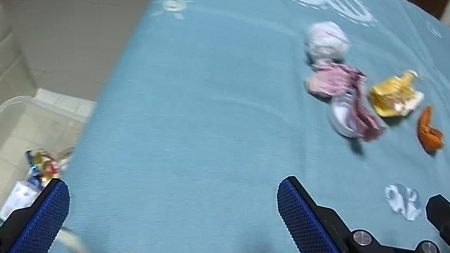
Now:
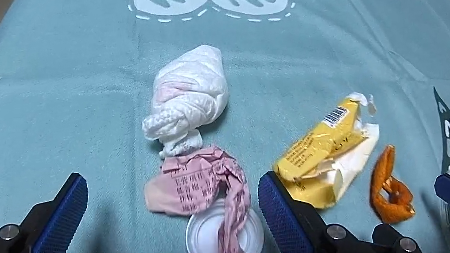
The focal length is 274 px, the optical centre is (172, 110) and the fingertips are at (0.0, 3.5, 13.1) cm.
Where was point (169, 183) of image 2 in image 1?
[324, 76]
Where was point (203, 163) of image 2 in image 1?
[343, 71]
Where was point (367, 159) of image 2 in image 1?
[416, 107]
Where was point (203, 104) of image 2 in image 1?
[340, 45]
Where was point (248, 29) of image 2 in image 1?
[350, 25]
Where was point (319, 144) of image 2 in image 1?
[392, 85]
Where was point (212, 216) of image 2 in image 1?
[342, 101]
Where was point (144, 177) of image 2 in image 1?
[303, 75]
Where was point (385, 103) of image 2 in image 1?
[427, 91]
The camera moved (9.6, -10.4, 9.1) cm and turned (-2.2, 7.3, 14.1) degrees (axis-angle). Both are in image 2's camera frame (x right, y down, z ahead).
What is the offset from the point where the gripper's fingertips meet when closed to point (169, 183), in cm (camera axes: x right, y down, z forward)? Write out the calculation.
Same point in image 1: (324, 76)
Lens distortion: too large to triangulate
Estimated depth ≈ 13.6 cm
Right of the camera = (x - centre x) · depth / focal length = (169 - 172) · 13.6 / 274 = -0.1 cm
Down from the camera = (y - centre y) · depth / focal length = (183 - 110) · 13.6 / 274 = 3.6 cm
Offset = (right, down, depth) - fingertips = (-0.1, 3.6, 13.6) - (0.0, 3.5, 13.1) = (-0.1, 0.1, 0.5) cm
Between the fingers? yes
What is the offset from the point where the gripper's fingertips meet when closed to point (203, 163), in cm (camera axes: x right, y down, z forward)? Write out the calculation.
Same point in image 1: (343, 71)
Lens distortion: too large to triangulate
Estimated depth ≈ 13.4 cm
Right of the camera = (x - centre x) · depth / focal length = (203 - 172) · 13.4 / 274 = 1.5 cm
Down from the camera = (y - centre y) · depth / focal length = (163 - 110) · 13.4 / 274 = 2.6 cm
Offset = (right, down, depth) - fingertips = (1.5, 2.6, 13.4) - (0.0, 3.5, 13.1) = (1.5, -0.9, 0.3) cm
Between the fingers? maybe
